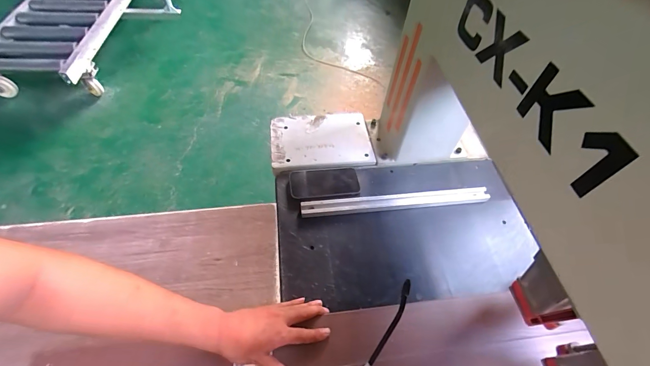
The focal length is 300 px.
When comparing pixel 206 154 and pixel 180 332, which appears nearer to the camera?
pixel 180 332

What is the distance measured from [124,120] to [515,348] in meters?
2.063

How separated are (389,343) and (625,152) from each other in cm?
40.7

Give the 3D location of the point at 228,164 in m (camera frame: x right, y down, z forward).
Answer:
(-0.540, -0.105, 1.705)

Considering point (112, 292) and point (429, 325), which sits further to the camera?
point (429, 325)

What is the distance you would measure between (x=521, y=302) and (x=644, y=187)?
0.934 ft

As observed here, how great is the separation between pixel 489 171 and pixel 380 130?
29.0 centimetres

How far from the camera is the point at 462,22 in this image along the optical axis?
42.1cm

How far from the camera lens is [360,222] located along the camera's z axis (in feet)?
2.115

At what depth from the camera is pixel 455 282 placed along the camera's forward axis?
586 millimetres

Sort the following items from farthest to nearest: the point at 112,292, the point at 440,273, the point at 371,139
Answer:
the point at 371,139, the point at 440,273, the point at 112,292

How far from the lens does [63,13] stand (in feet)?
6.152

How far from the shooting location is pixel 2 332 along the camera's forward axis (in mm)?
485

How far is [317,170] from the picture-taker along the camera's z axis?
70.4cm

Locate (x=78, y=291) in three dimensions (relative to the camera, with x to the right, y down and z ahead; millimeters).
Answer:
(-299, 131, 369)

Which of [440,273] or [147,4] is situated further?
[147,4]

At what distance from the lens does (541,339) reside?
519 mm

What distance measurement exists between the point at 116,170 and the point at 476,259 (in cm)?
175.9

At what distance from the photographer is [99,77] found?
6.196 ft

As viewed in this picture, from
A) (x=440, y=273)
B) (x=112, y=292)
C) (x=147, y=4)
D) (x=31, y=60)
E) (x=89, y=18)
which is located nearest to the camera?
(x=112, y=292)

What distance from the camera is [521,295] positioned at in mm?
467

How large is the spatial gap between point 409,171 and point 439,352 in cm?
38.2

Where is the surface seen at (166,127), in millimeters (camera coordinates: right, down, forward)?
(-919, -320, 1767)
